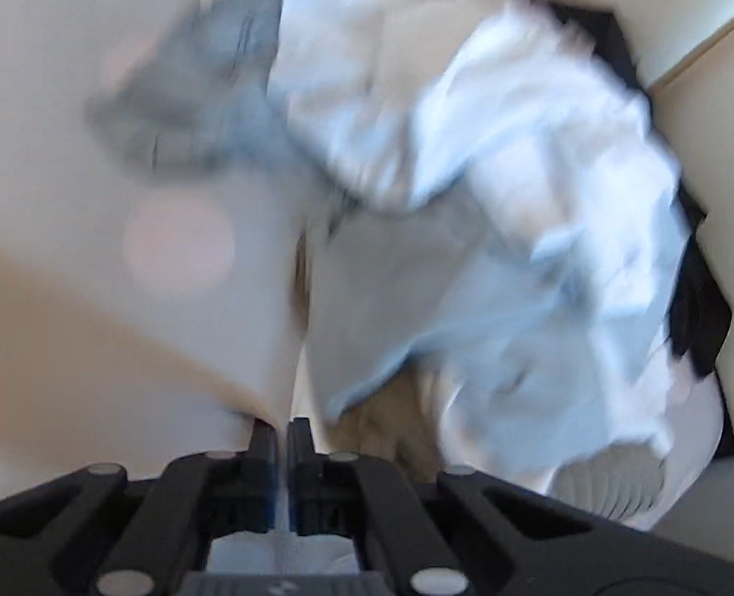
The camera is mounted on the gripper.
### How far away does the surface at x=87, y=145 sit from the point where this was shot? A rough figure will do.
31 cm

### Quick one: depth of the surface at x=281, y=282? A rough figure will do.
33 cm

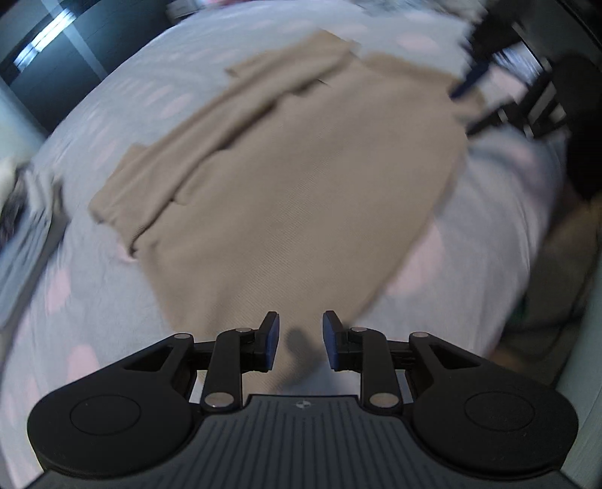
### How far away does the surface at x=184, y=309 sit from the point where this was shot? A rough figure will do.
21 cm

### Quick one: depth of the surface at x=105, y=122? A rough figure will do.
54 cm

